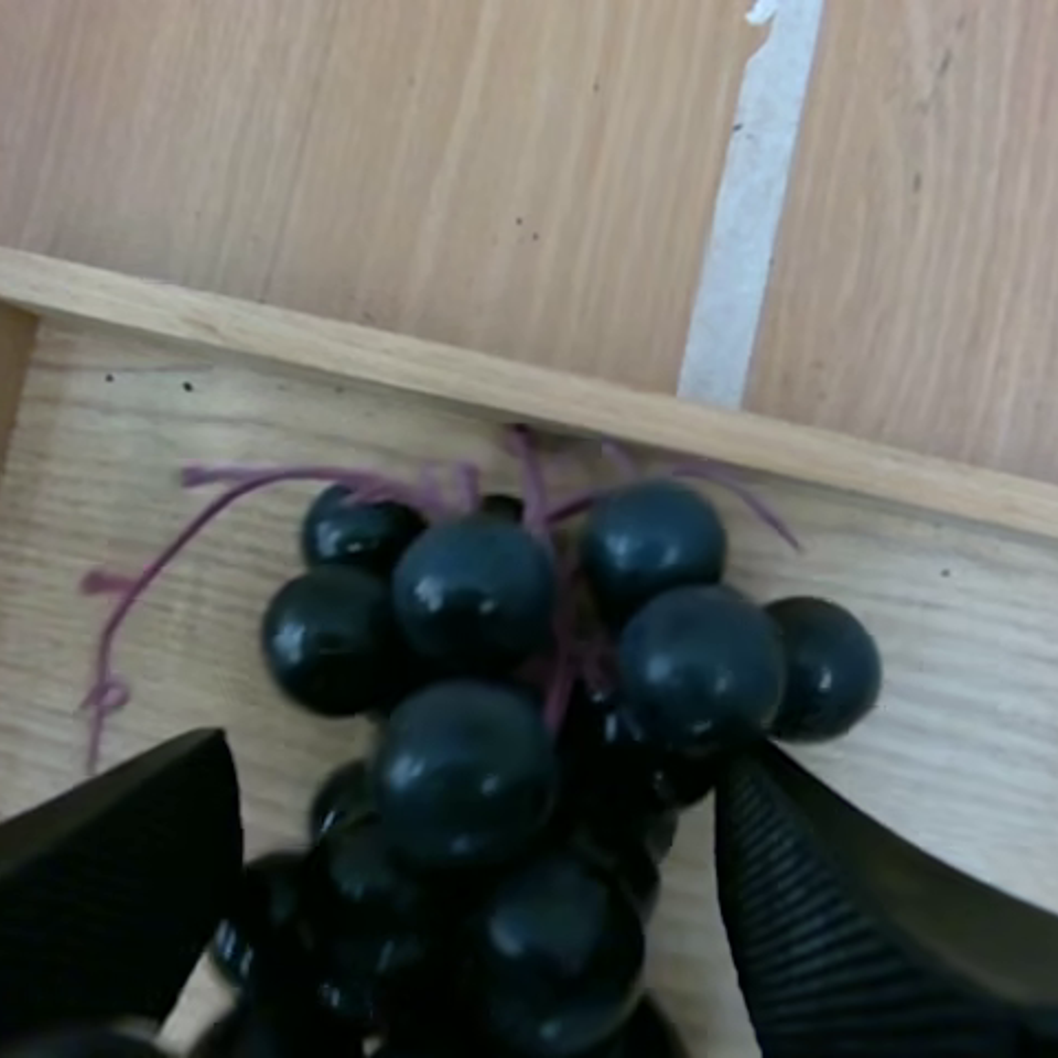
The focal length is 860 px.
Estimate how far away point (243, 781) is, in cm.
15.1
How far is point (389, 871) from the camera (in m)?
0.093
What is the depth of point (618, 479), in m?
0.148
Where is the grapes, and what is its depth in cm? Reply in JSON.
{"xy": [521, 708], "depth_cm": 9.4}
